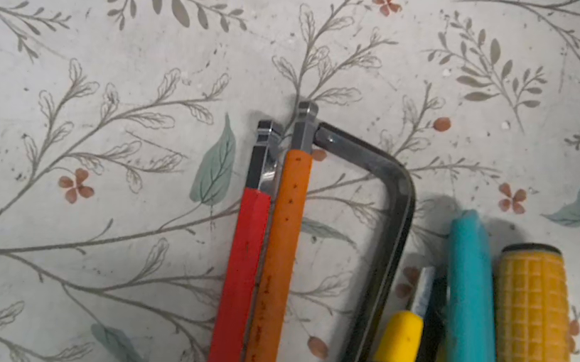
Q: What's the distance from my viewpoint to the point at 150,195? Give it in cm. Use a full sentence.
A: The range from the camera to the point at 150,195 is 17.3 centimetres.
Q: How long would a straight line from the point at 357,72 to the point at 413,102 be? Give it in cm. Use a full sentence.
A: The straight-line distance between the point at 357,72 and the point at 413,102 is 2.6 centimetres.
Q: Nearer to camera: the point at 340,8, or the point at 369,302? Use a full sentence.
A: Of the point at 340,8 and the point at 369,302, the one in front from the camera's view is the point at 369,302.
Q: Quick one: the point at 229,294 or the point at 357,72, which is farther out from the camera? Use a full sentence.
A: Of the point at 357,72 and the point at 229,294, the more distant from the viewpoint is the point at 357,72.
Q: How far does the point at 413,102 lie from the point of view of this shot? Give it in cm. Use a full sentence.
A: Seen from the camera, the point at 413,102 lies at a depth of 20.7 centimetres.
